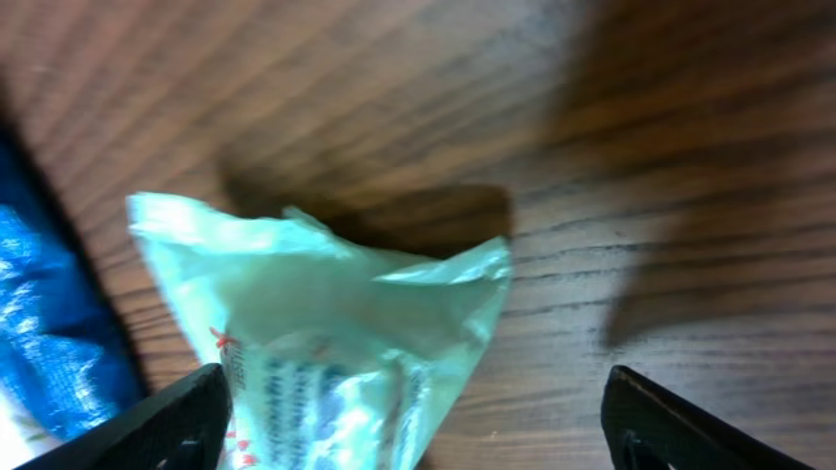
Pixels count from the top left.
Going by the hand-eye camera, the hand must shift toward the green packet up.
